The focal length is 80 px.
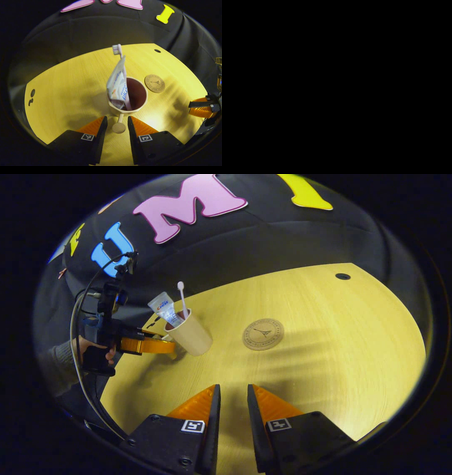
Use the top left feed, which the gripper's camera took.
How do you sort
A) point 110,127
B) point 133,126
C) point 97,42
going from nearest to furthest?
point 133,126
point 110,127
point 97,42

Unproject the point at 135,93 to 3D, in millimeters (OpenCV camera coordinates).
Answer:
(57, 28, 163)

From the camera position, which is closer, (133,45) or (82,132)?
(82,132)

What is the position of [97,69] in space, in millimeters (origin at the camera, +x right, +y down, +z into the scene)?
(-50, -59, 278)

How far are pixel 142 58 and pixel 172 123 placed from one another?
0.360 metres

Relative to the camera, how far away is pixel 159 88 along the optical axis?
0.755 feet

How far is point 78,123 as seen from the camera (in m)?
0.164

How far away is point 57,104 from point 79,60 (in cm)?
23.2

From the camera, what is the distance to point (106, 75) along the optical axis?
26.1 centimetres

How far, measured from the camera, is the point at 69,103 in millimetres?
197

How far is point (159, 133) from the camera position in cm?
5.6

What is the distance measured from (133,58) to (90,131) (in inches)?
13.84

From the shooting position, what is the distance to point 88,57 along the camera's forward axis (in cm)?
32.3

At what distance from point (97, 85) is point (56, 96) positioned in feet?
0.530

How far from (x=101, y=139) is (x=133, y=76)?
0.239m

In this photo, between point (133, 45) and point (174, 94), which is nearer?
point (174, 94)

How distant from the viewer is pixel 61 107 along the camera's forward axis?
186 millimetres

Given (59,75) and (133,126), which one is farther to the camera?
(59,75)

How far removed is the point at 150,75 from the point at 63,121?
1.176 ft

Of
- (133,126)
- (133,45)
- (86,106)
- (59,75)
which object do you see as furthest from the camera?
(133,45)

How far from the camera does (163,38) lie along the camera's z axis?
415 millimetres

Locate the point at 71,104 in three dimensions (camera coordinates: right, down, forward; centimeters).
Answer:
(-12.3, 7.4, 19.5)

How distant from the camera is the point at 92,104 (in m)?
0.200
